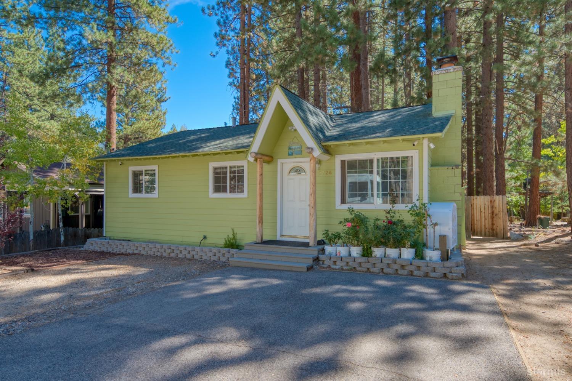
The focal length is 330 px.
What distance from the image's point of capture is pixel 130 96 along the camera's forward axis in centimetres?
1720

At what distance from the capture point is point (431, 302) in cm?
491

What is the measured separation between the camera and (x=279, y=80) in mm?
15133

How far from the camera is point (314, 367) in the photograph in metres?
3.12

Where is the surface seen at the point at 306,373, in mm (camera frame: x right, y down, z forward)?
(191, 1685, 3010)

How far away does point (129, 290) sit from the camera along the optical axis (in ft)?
19.6

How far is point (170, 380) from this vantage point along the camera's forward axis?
2.90 metres

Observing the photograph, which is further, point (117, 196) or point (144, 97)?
point (144, 97)

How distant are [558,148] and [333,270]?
18.6 m

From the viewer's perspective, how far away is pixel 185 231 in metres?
10.1

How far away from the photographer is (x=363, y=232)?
7266 millimetres

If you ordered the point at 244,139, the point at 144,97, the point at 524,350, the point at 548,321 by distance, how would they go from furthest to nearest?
the point at 144,97 → the point at 244,139 → the point at 548,321 → the point at 524,350

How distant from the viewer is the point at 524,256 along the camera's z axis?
8898 mm

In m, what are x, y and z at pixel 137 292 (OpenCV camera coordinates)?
(-2.66, 1.83, 5.88)

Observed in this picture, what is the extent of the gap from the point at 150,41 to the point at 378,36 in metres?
10.2

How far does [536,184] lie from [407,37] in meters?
9.35

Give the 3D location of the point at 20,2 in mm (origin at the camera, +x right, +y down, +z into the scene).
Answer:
(-10973, -7786, 13539)

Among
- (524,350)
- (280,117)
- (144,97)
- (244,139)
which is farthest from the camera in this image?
(144,97)

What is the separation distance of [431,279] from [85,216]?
13.9 m

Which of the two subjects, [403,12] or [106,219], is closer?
[106,219]

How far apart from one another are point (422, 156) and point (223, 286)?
5.11 m

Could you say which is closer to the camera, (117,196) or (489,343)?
(489,343)

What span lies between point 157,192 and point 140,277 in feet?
13.3
